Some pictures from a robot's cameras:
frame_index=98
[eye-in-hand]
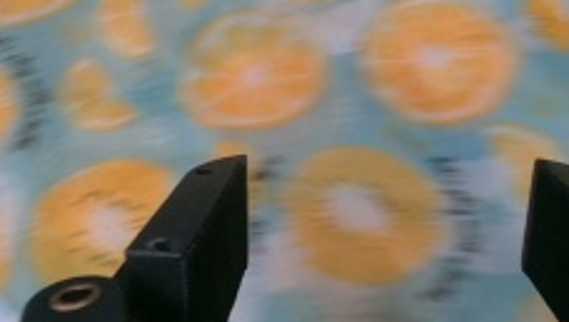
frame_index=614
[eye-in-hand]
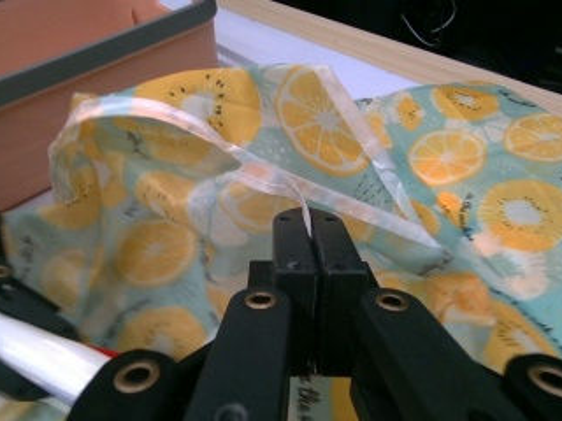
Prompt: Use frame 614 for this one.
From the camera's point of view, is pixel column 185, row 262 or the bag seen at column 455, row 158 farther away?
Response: The bag seen at column 455, row 158

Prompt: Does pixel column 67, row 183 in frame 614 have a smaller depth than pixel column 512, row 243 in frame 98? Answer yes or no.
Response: No

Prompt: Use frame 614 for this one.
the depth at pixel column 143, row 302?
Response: ~208 mm

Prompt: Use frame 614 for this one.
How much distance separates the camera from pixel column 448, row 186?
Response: ~252 mm

